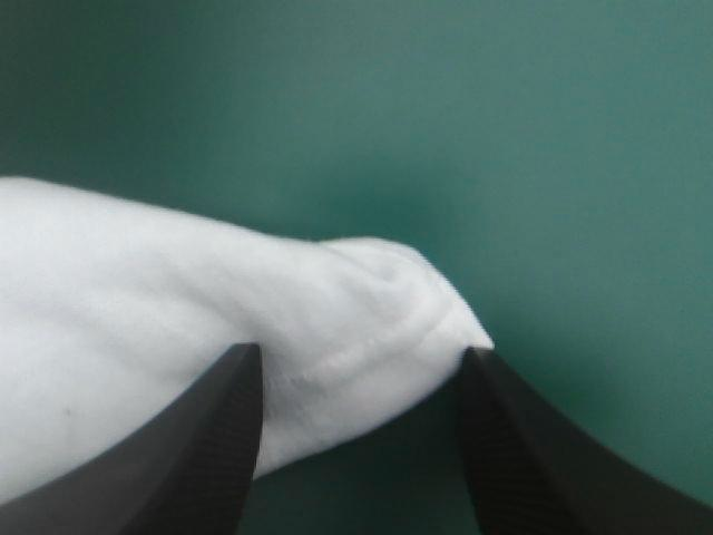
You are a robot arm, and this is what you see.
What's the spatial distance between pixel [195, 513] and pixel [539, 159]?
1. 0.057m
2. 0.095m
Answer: 2. 0.095m
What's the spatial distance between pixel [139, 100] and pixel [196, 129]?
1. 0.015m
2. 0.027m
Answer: 1. 0.015m
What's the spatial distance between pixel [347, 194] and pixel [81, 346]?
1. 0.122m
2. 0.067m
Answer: 2. 0.067m
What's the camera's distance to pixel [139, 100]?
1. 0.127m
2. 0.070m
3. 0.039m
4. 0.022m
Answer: 1. 0.127m
